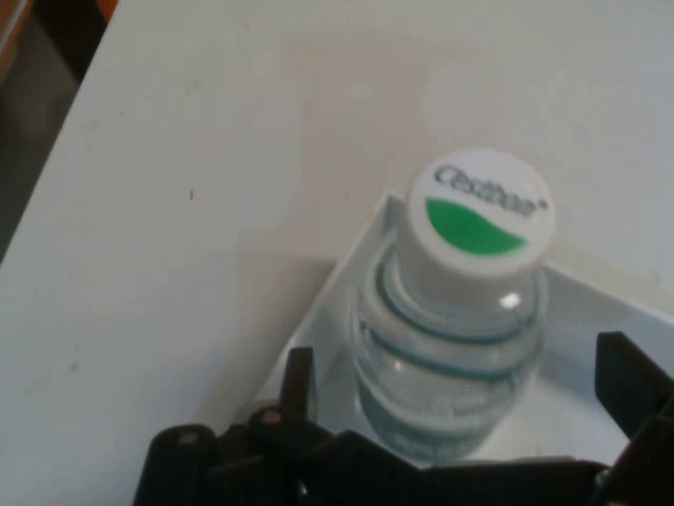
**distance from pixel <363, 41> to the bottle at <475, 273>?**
0.289 metres

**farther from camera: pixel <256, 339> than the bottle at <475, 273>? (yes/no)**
Yes

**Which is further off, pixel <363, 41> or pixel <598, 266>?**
Pixel <363, 41>

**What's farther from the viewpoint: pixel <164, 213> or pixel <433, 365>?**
Pixel <164, 213>

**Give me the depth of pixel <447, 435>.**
0.216 metres

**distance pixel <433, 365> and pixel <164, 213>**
0.212 metres

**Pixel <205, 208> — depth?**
0.354 metres

